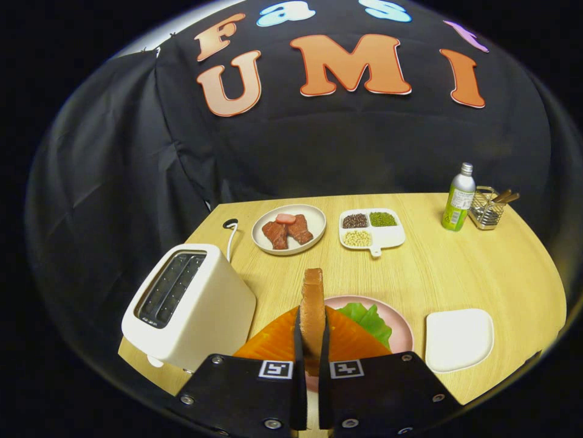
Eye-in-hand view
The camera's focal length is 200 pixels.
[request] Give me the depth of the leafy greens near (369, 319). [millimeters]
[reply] 246 mm
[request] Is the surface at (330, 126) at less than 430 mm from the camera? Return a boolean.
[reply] false
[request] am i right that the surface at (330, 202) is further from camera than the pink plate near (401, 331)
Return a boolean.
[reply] true
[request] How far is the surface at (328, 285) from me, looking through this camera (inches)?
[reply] 13.9 in
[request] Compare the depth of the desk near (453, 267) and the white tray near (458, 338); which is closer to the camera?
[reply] the white tray
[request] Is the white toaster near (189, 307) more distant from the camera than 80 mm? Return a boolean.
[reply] true
